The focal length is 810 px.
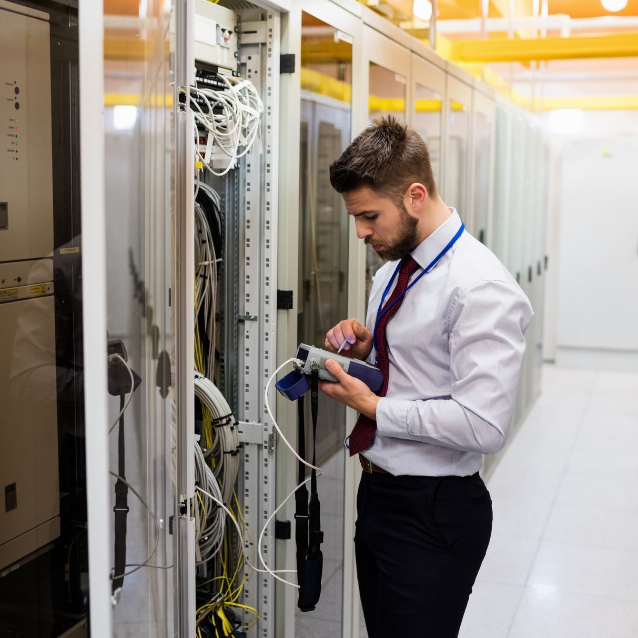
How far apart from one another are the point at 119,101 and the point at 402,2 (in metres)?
2.28

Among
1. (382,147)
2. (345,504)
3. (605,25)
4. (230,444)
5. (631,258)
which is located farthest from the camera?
(631,258)

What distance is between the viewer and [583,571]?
3.59 m

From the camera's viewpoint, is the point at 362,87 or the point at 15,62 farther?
the point at 362,87

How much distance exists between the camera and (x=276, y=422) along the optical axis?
7.14 feet

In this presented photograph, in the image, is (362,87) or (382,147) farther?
(362,87)

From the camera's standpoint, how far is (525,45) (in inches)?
166

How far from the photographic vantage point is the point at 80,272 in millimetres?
1755

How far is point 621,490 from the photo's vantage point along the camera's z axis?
15.1 feet

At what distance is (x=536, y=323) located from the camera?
20.8 feet

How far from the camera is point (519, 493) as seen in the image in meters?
4.58

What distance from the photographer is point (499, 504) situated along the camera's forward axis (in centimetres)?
439

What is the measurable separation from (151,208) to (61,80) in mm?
623

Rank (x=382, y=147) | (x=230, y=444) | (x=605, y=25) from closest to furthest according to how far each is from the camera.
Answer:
(x=382, y=147), (x=230, y=444), (x=605, y=25)

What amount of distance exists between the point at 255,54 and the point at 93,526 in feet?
4.56

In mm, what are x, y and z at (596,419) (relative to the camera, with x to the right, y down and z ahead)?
(2114, 765, 6181)

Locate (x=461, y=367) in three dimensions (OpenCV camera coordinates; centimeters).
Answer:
(27, 9, 153)

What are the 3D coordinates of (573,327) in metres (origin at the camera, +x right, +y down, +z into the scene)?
(2.58, 0.09, 8.23)

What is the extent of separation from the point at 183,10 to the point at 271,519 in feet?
4.40

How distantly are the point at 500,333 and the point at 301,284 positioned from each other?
0.87 meters

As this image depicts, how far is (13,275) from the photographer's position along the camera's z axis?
1.62 m

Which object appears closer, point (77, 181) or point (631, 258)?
point (77, 181)

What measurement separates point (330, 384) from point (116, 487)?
0.59 meters
